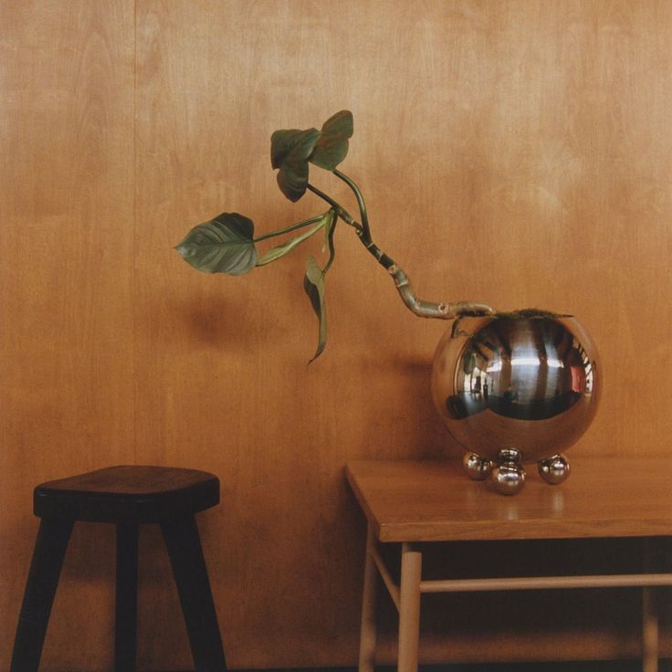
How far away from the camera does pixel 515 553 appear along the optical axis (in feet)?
5.66

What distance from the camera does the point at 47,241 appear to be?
162cm

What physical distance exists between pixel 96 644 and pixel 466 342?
1.07 meters

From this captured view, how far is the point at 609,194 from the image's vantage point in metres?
1.72

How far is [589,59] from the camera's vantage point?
5.58 ft

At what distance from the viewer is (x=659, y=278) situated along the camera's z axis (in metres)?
1.73

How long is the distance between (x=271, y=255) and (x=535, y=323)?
0.51 meters

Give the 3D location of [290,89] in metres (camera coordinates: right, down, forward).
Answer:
(-0.10, -0.54, 1.65)

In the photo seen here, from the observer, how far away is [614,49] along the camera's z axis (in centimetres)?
170

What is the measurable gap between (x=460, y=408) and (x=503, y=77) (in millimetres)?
797

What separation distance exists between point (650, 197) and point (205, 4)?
1.08 m

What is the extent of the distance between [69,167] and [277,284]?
51cm

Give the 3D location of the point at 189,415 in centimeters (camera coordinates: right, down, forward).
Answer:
(-32, 18, 166)

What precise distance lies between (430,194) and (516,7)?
460mm

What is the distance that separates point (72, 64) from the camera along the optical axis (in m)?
1.61

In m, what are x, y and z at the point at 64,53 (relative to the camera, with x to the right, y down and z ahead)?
(-0.58, -0.60, 1.61)

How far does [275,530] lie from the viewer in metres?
1.69

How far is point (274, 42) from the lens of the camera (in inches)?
64.8
